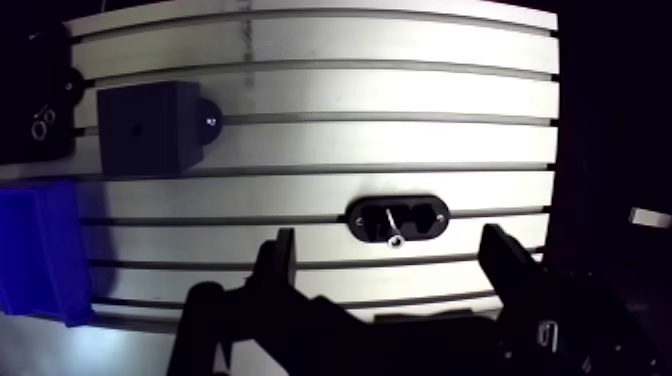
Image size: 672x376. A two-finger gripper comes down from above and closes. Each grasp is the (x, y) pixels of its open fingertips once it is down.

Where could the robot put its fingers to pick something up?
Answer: [[416, 174], [419, 257]]

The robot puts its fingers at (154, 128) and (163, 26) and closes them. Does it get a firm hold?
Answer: No

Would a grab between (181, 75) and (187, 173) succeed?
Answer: Yes

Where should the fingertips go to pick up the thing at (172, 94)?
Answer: [[159, 75], [166, 177]]

